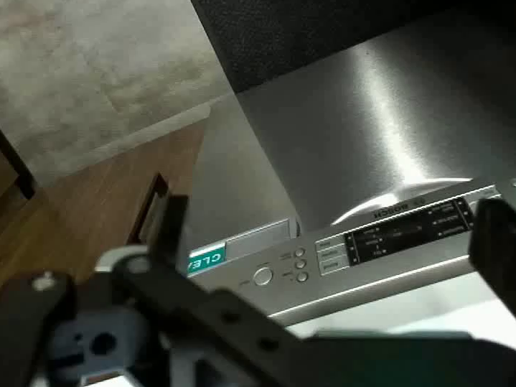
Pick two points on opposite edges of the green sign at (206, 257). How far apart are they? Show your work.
Real size ≈ 4.8 cm
Endpoints: (188, 264), (225, 251)
Size in pixels = √((225 - 188)² + (264 - 251)²) = 39 px
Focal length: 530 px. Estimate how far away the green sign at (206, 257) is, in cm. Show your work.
Distance = focal length · real size / size in pixels = 530 · 4.8 / 39 = 65.2 cm
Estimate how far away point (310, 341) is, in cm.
8.4
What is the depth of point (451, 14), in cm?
102.3
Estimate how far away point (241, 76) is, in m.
1.231
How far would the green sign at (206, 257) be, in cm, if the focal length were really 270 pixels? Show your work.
Distance = focal length · real size / size in pixels = 270 · 4.8 / 39 = 33.2 cm
